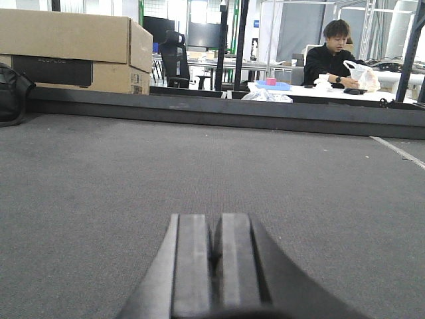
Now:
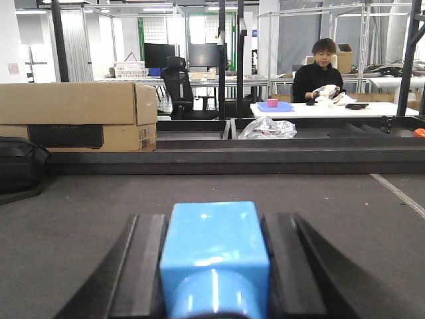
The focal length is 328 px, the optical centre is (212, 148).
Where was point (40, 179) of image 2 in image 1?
[20, 109]
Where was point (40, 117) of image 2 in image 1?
[25, 48]
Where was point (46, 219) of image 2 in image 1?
[23, 143]
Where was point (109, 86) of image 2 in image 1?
[103, 19]
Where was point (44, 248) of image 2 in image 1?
[17, 165]
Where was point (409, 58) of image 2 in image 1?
[413, 42]
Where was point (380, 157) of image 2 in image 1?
[383, 118]
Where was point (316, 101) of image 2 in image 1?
[315, 83]
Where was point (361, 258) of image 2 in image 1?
[362, 196]
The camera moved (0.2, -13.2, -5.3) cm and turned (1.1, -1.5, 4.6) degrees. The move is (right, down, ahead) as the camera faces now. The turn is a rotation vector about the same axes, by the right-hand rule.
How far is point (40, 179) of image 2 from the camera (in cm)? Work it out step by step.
Same point in image 1: (20, 109)
Lens distortion: small
With the camera's turn undone = (20, 109) rotated by (-1.1, 1.5, -4.6) degrees = (29, 131)
Shift in y = 131 − 179 = -48 px
Pixels from centre = 131 − 148 = -17 px
Depth = (focal length × move down − pixels from centre × move ahead) / shift = (328 × (-13.2) − (-17) × (-5.3)) / (-48) = (-4329.6 − 90.1) / (-48) = -4419.7 / (-48) = 92.1 cm
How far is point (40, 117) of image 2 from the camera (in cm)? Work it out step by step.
Same point in image 1: (25, 48)
Lens distortion: small
With the camera's turn undone = (25, 48) rotated by (-1.1, 1.5, -4.6) degrees = (30, 71)
Shift in y = 71 − 117 = -46 px
Pixels from centre = 71 − 148 = -77 px
Depth = (focal length × move down − pixels from centre × move ahead) / shift = (328 × (-13.2) − (-77) × (-5.3)) / (-46) = (-4329.6 − 408.1) / (-46) = -4737.7 / (-46) = 103.0 cm
